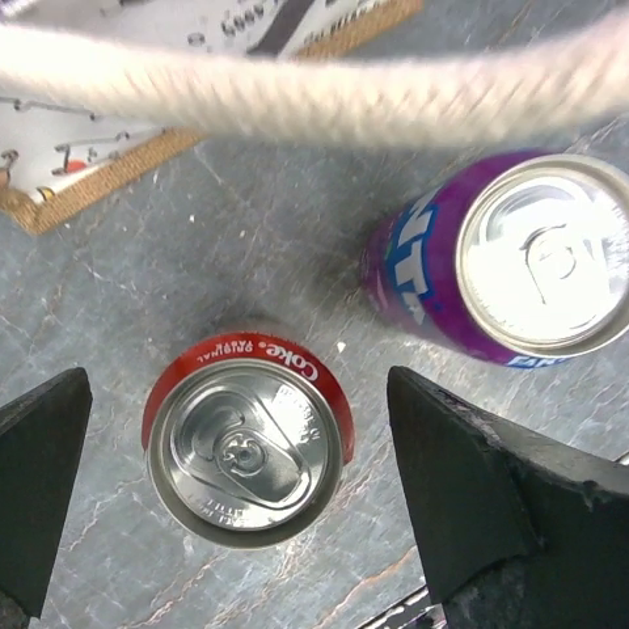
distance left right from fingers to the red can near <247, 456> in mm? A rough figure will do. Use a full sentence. For the fingers to line up with the red can near <247, 456>, the hand should shift 3 millimetres right.
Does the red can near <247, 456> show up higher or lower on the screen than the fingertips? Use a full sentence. In the frame, the red can near <247, 456> appears lower than the fingertips.
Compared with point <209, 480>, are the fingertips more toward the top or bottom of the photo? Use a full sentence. The fingertips are closer to the top edge than point <209, 480>.
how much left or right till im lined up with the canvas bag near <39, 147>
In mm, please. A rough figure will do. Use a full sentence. The arm's lateral step to align the jaws with the canvas bag near <39, 147> is 79 millimetres left.
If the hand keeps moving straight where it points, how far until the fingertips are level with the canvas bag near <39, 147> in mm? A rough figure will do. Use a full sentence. Only counting the approach direction, the canvas bag near <39, 147> is forward of the fingertip plane by 103 millimetres.
